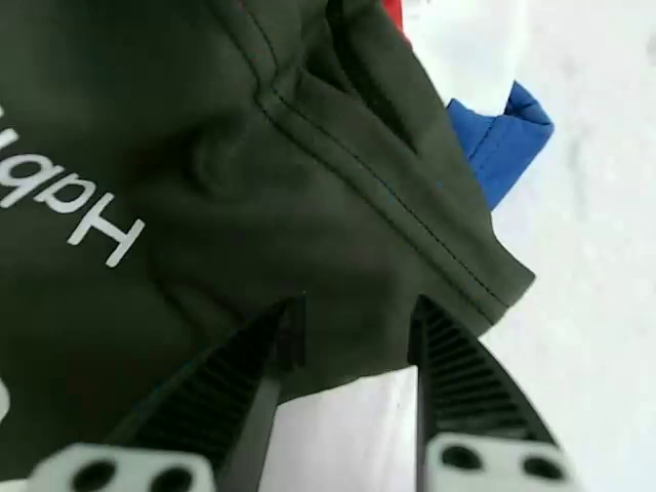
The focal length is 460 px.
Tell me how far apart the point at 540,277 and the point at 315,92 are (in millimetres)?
104

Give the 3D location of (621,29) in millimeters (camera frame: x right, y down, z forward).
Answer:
(104, -77, 163)

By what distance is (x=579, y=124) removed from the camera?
0.545 ft

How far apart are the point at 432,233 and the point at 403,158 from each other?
27mm

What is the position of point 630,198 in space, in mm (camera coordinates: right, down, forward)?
(106, -17, 163)

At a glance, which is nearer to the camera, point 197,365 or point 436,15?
point 197,365

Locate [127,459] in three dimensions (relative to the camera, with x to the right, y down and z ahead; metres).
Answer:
(-0.031, 0.033, 0.073)

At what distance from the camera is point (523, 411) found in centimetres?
8.5

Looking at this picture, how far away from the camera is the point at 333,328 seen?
16.2 centimetres

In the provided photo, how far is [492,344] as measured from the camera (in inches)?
6.82

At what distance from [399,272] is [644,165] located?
9.4 centimetres

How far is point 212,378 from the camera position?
97 millimetres

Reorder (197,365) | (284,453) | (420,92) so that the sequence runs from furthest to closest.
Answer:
(284,453), (420,92), (197,365)

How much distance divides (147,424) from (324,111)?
0.359 ft

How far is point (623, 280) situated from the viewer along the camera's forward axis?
16.4cm

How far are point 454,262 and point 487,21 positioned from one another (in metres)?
0.09

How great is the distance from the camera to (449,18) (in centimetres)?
16.5

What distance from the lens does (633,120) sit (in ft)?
0.53

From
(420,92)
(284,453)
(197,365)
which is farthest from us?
(284,453)

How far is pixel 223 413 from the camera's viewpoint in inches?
3.50

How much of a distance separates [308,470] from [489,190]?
13.1cm

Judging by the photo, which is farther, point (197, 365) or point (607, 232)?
point (607, 232)

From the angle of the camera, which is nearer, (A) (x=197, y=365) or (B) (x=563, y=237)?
(A) (x=197, y=365)
